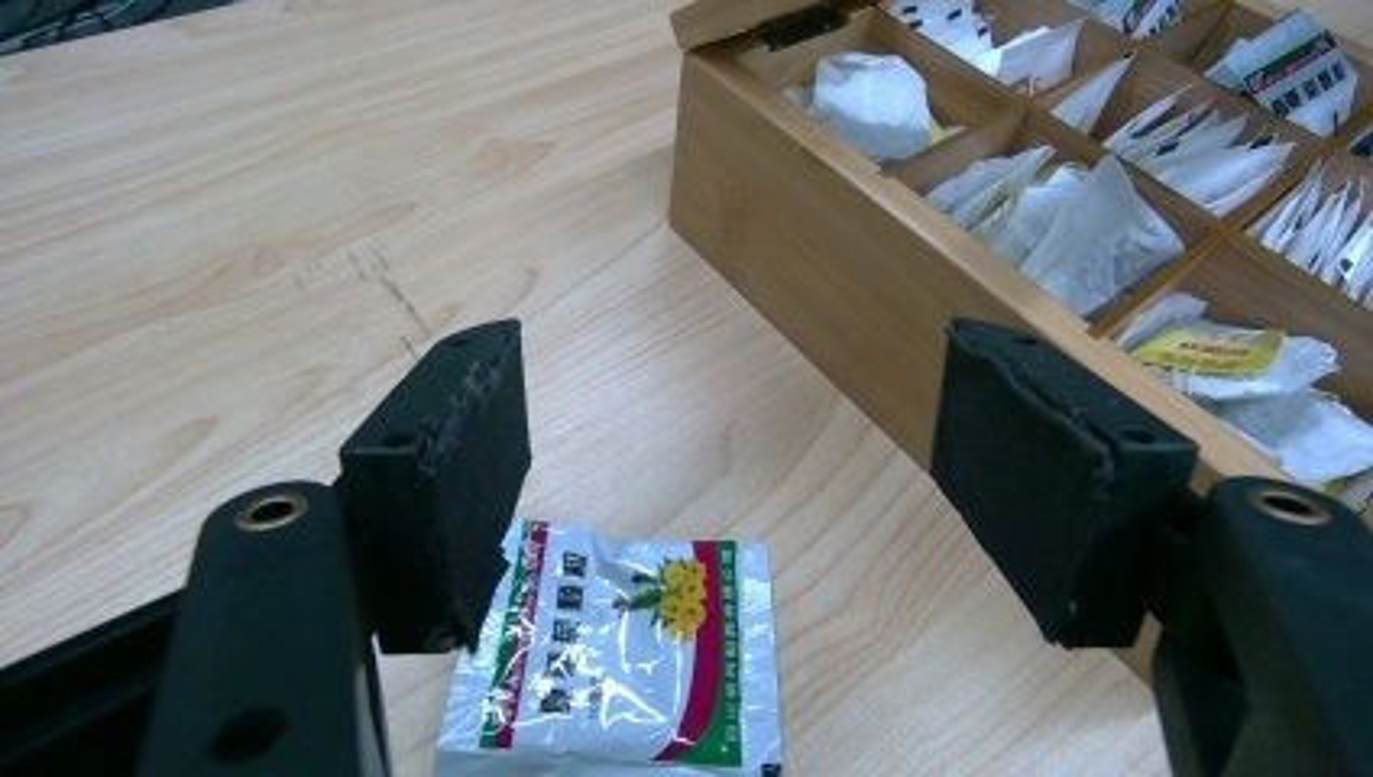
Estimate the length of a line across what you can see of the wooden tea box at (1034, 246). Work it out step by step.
Real size ≈ 17.6 cm
Opposite edges: (691, 246), (1258, 246)
Size in pixels = 1258 - 691 = 567 px
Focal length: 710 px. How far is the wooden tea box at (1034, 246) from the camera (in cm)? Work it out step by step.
Depth = focal length · real size / size in pixels = 710 · 17.6 / 567 = 22.0 cm
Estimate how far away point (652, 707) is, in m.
0.172
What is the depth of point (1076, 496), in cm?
7.6
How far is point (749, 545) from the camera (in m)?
0.202
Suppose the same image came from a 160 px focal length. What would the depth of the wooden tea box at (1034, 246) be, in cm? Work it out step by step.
Depth = focal length · real size / size in pixels = 160 · 17.6 / 567 = 5.0 cm
